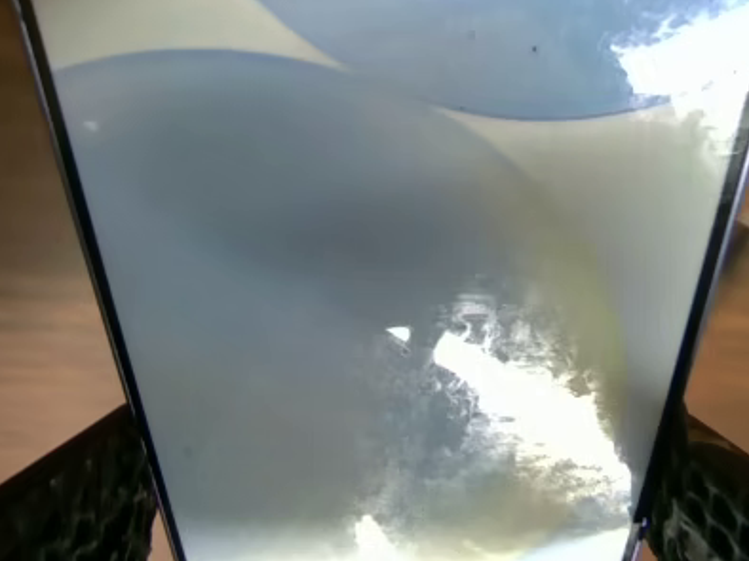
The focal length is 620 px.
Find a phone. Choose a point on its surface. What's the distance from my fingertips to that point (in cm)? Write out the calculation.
Where the fingertips would meet: at (409, 440), depth ≈ 9.5 cm
Phone: at (403, 86), depth ≈ 6.4 cm
Forward = object depth - fingertip depth = 6.4 - 9.5 = -3.1 cm
Right of the fingertips ≈ 0.0 cm
Down from the fingertips ≈ -4.8 cm
Total distance = √(forward² + right² + down²) = √((-3.1)² + 0.0² + (-4.8)²) = 5.7 cm
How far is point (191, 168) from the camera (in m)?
0.068
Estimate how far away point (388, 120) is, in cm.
6.5
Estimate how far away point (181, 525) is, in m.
0.092
